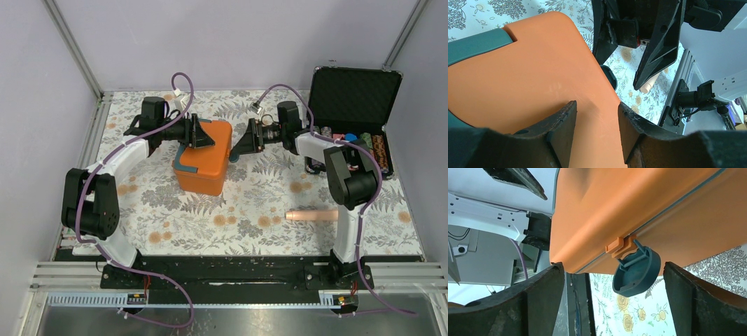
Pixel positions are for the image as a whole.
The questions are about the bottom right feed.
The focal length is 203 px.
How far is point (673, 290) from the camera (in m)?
0.124
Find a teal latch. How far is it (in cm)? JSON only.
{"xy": [635, 268], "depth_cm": 15.7}
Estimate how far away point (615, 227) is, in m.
0.136
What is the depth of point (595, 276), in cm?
46.2
